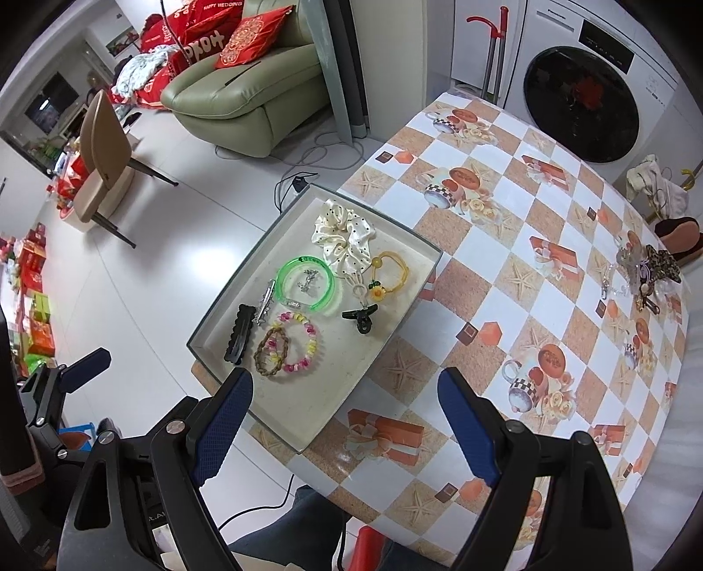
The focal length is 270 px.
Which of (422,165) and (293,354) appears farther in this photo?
(422,165)

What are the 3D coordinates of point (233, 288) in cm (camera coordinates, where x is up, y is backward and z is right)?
(1.6, -35.5, -15.3)

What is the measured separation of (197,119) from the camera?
952 millimetres

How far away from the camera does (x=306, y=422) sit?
0.305 meters

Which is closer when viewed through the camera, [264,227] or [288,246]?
[288,246]

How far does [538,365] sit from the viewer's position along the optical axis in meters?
0.279

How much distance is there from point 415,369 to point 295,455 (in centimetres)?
18.3

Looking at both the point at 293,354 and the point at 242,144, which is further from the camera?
the point at 242,144

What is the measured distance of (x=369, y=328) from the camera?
0.320 meters

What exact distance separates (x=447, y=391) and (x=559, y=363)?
0.998ft

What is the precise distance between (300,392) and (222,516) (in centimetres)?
103.8

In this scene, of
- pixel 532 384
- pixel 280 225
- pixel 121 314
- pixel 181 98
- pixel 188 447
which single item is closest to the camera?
pixel 188 447

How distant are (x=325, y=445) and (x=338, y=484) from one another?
0.055 metres

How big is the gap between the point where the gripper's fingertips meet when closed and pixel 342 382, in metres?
0.193

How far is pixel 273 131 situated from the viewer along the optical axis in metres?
0.878

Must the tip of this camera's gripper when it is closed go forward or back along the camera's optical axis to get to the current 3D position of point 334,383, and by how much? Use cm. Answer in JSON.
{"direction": "forward", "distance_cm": 18.4}

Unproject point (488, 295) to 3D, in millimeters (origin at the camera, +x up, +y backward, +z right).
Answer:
(6, -316, 187)

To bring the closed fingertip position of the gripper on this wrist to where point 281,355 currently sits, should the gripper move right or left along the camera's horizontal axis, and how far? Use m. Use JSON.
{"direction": "left", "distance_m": 0.076}

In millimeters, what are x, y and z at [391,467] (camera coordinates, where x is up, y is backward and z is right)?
(-202, -278, 57)

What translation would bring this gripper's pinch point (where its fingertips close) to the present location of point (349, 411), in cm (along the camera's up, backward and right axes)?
(-9.8, -17.7, 0.5)

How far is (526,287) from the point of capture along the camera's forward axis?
30.9 cm

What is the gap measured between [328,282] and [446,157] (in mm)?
292

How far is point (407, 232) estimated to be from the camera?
1.068ft

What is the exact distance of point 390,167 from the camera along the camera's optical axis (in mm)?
391

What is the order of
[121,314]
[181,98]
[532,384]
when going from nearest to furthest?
[532,384] → [181,98] → [121,314]

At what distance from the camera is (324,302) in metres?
0.333

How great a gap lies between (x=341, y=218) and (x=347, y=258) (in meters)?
0.052
